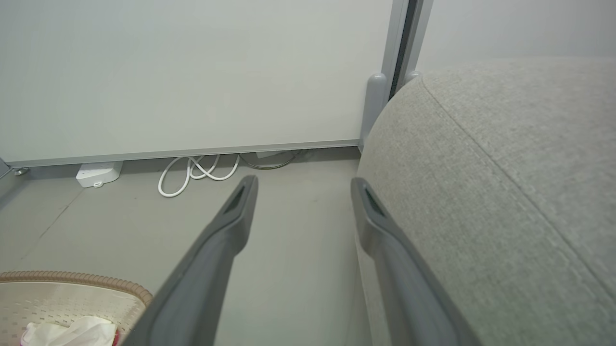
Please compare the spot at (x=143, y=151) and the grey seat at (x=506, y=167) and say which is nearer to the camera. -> The grey seat at (x=506, y=167).
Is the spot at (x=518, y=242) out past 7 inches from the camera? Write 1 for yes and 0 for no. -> 0
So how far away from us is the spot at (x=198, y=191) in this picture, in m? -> Around 0.585 meters.
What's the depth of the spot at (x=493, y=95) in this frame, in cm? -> Around 16.4 centimeters.
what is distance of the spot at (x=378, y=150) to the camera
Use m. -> Around 0.248 meters.
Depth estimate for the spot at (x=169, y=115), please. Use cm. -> Around 51.6 centimeters.
